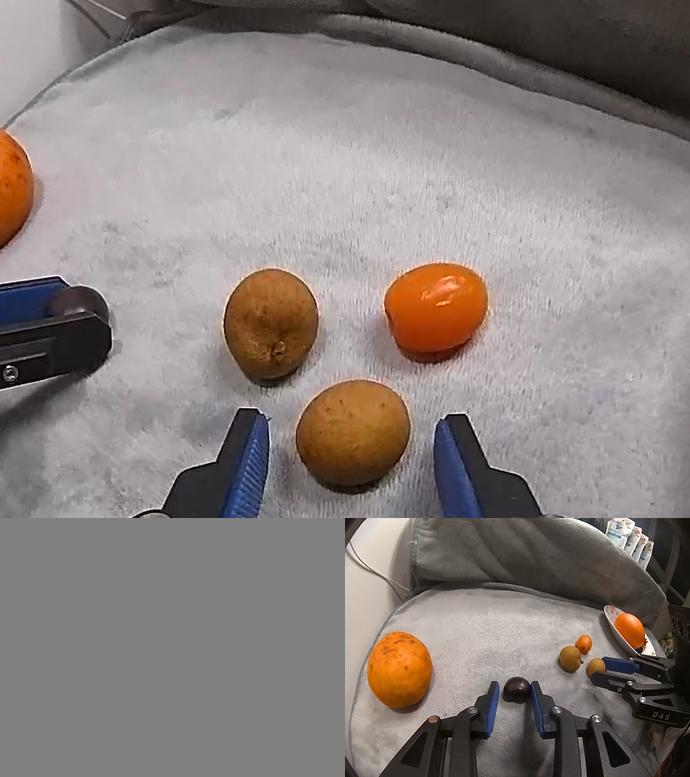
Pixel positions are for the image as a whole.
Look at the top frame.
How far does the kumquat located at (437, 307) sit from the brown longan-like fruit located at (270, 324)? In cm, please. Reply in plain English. The segment joining the brown longan-like fruit located at (270, 324) and the kumquat located at (437, 307) has a length of 4.4 cm.
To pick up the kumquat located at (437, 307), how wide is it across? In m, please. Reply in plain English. The width across the kumquat located at (437, 307) works out to 0.028 m.
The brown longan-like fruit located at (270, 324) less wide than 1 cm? Nope.
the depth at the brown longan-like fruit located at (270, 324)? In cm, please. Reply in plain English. The range from the camera to the brown longan-like fruit located at (270, 324) is 13.7 cm.
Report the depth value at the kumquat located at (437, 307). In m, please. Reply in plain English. The range from the camera to the kumquat located at (437, 307) is 0.135 m.
